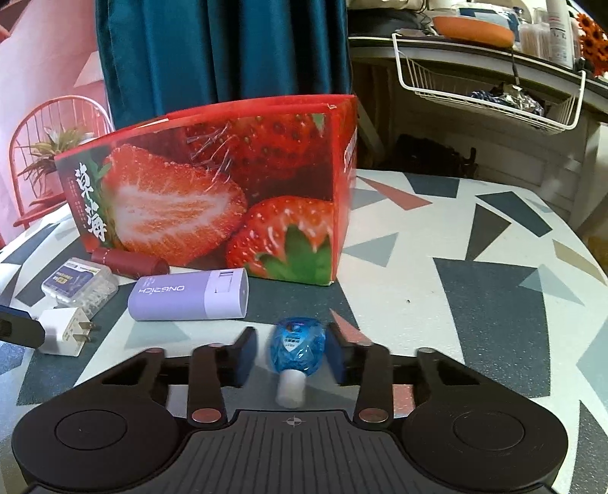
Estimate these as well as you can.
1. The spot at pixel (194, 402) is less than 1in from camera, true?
no
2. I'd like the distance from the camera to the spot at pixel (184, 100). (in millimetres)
Approximately 441mm.
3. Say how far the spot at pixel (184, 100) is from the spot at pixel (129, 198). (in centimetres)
It's about 34.1cm.
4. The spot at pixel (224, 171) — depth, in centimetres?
About 17.9cm from the camera.
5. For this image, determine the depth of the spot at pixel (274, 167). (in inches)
6.6in from the camera.
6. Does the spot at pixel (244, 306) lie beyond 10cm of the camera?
yes
